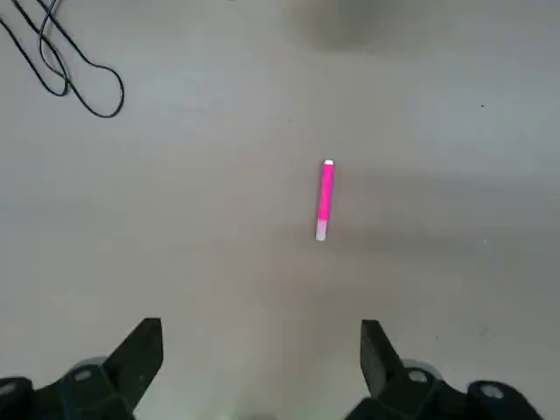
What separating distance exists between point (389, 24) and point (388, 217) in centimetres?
29.3

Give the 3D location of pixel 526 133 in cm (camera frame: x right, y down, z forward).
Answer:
(38.5, -12.8, 52.9)

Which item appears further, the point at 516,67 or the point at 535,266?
the point at 535,266

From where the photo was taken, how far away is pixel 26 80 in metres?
0.53

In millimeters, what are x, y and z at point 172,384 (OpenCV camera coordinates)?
(-211, 330, 655)

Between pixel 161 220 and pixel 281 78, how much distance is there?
0.30 m

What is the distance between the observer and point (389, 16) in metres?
0.49

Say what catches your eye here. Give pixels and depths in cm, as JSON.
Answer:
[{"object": "pink pen", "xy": [325, 199], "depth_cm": 54.9}]

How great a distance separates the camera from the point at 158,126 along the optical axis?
0.54 m

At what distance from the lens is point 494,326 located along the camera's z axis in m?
0.61

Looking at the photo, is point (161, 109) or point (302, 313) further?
point (302, 313)

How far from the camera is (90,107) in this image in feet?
1.76

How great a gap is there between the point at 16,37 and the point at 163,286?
1.484 feet

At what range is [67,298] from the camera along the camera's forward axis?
0.62 meters

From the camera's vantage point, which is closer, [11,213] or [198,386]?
[11,213]

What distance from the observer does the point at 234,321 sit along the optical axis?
2.029 ft

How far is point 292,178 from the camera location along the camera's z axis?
21.80 inches

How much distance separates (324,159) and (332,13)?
0.21 metres
